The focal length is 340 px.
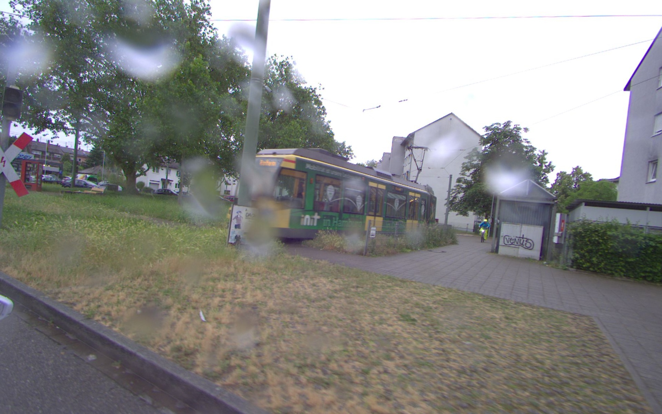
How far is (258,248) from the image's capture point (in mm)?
8481

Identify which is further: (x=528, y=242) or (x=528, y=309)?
(x=528, y=242)

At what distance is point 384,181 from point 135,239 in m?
11.5

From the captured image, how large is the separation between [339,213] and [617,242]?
916 centimetres

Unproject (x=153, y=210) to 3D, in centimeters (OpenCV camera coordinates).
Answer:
(-888, -26, 1687)

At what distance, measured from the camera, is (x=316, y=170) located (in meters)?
12.2

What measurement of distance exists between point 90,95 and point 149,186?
172 ft

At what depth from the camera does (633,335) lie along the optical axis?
510cm

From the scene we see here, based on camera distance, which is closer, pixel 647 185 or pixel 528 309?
pixel 528 309

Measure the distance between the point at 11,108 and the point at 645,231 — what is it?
39.7 metres

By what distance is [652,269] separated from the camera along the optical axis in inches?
405

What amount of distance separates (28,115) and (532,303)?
3801cm

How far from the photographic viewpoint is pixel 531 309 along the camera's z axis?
20.0ft

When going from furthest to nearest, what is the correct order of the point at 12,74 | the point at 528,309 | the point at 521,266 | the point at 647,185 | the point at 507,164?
the point at 507,164
the point at 12,74
the point at 647,185
the point at 521,266
the point at 528,309

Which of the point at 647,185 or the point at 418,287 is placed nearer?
the point at 418,287

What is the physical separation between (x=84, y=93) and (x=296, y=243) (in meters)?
26.8

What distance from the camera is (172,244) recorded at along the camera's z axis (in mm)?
7433

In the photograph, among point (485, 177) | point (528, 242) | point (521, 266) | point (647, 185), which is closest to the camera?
point (521, 266)

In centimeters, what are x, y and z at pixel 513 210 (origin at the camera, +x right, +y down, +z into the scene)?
(792, -22, 1489)

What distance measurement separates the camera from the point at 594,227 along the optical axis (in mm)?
11343

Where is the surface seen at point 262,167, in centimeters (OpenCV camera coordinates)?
(-237, -159, 1154)

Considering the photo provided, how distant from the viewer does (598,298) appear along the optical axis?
7.45 meters

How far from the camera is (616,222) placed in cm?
1110
